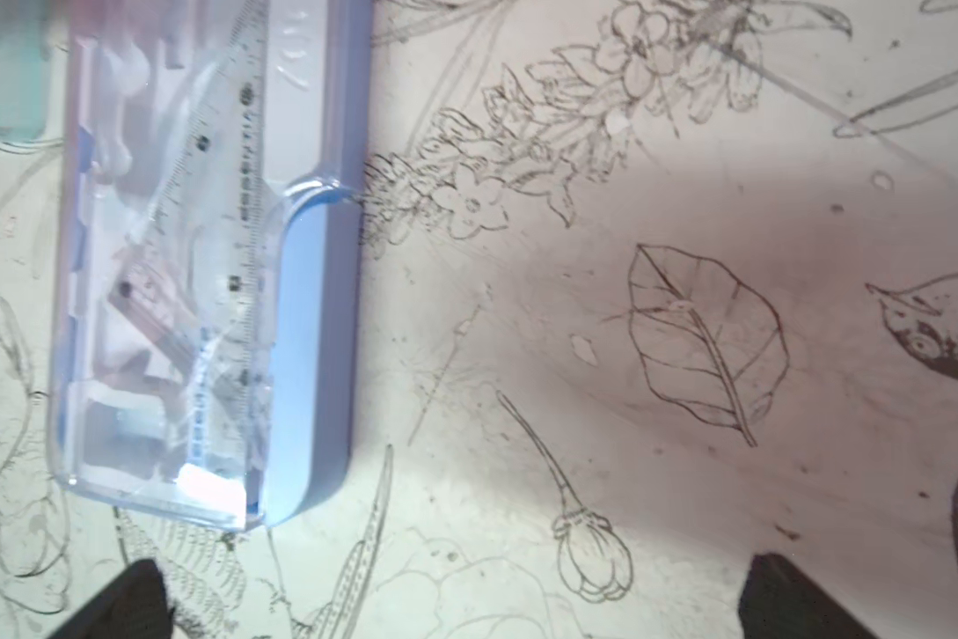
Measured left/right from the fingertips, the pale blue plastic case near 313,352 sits 4 cm left.
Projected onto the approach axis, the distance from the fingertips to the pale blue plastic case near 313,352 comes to 7 cm.
